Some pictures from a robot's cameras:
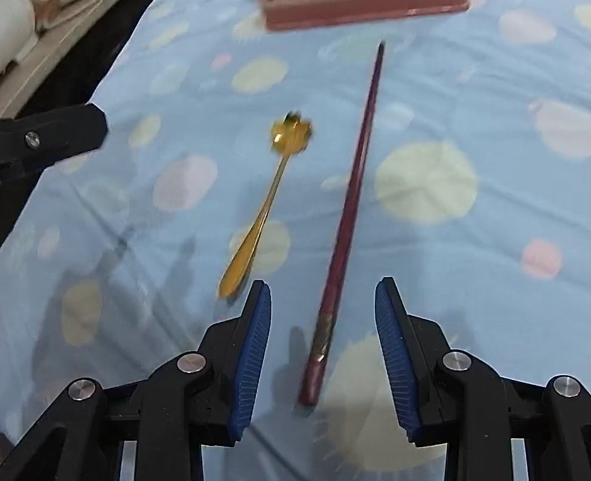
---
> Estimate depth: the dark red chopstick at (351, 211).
About 187 mm.
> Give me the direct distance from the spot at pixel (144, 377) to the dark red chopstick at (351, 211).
About 142 mm.
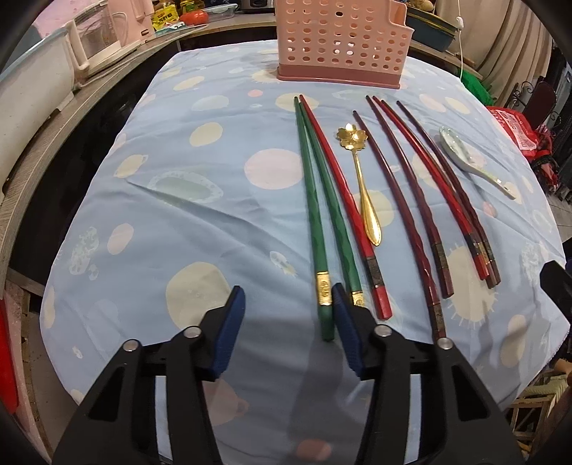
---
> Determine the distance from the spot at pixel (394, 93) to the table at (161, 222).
About 321 mm.
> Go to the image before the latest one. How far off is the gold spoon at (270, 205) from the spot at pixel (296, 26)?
About 189 mm.
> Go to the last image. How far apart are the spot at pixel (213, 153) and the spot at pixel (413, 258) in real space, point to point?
About 181 mm.
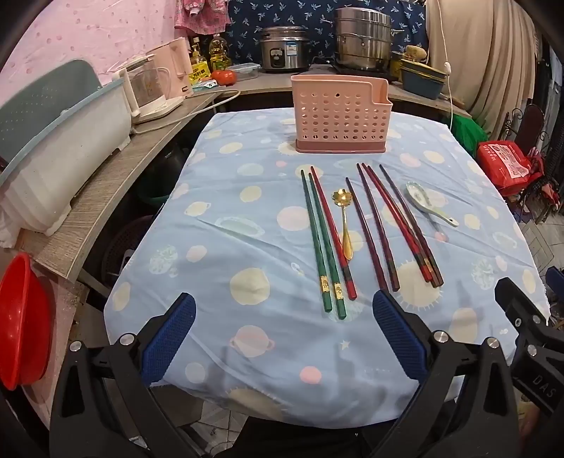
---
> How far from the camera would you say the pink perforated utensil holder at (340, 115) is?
About 338 mm.
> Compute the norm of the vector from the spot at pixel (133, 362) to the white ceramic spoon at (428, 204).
About 382 mm.
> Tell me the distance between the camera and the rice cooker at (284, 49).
About 762 mm.
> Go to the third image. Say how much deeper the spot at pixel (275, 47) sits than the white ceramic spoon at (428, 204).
About 468 mm.
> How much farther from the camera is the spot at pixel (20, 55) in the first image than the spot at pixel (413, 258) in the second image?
289 mm.
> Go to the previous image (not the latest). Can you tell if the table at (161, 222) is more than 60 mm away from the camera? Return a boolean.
True
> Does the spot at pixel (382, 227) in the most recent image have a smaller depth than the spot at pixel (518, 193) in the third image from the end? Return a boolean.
False
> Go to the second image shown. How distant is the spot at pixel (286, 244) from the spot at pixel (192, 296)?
About 68 mm.
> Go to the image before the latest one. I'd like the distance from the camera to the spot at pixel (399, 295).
About 122 mm.
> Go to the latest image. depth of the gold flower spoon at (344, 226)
About 280 mm.
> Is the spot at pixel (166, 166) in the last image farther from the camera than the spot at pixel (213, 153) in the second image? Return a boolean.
True
